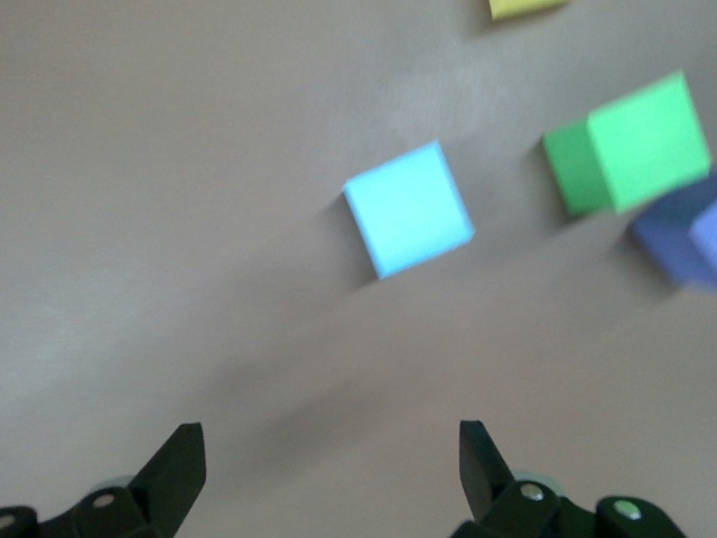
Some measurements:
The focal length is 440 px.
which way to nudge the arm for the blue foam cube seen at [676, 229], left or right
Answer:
Confirmed: right.
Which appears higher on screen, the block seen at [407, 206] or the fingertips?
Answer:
The block seen at [407, 206] is higher in the shot.
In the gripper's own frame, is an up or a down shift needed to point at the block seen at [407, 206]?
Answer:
In the gripper frame, the vertical direction toward the block seen at [407, 206] is up.
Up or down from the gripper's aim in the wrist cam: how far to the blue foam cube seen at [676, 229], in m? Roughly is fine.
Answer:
Move 0.07 m up.
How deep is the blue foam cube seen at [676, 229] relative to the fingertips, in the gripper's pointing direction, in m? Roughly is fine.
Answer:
0.12 m.
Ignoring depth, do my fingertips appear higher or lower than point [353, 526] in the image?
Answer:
In the image, the fingertips appear higher than point [353, 526].
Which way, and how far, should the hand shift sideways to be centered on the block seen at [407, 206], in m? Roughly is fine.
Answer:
For the block seen at [407, 206]: 0.04 m to the right.
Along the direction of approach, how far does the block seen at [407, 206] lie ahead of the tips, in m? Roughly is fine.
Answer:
Around 0.10 m to go.
